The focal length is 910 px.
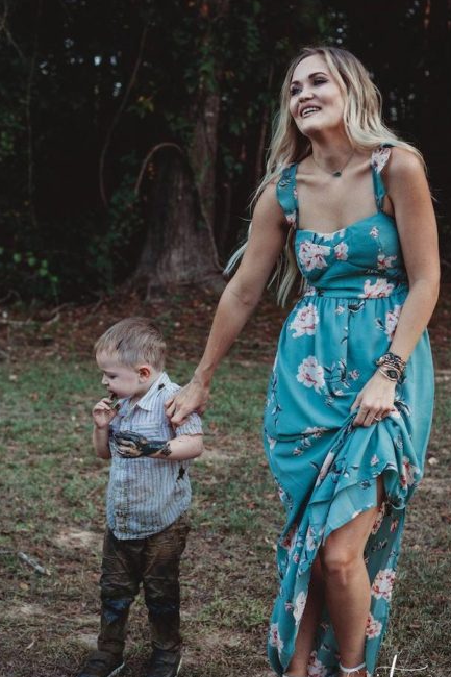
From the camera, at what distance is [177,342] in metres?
8.57

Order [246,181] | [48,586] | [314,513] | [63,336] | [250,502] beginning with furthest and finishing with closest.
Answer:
1. [246,181]
2. [63,336]
3. [250,502]
4. [48,586]
5. [314,513]

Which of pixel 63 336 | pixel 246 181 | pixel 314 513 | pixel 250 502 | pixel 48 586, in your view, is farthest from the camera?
pixel 246 181

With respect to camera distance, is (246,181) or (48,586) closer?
(48,586)

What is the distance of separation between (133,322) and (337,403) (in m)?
0.74

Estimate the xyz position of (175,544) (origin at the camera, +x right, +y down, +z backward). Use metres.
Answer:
(-0.16, 0.66, -2.93)

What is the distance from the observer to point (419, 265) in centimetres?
255

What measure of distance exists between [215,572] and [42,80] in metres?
7.45

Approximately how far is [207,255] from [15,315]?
7.19 ft

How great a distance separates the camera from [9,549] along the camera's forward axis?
408cm

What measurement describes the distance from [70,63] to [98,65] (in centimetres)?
31

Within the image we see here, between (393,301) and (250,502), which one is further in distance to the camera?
(250,502)

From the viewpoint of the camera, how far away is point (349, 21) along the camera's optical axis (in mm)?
11509

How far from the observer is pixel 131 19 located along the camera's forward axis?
9.89 m

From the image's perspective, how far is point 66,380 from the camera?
24.0ft

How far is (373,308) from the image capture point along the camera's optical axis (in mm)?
2611

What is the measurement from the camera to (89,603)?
3618 mm

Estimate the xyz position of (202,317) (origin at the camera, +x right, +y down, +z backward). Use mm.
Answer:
(-231, -215, -9130)

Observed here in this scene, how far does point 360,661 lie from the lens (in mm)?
2720

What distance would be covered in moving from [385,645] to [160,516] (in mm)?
985

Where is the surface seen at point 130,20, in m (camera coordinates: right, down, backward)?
(-1.04, -3.50, -9.91)

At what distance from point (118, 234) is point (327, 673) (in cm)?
781
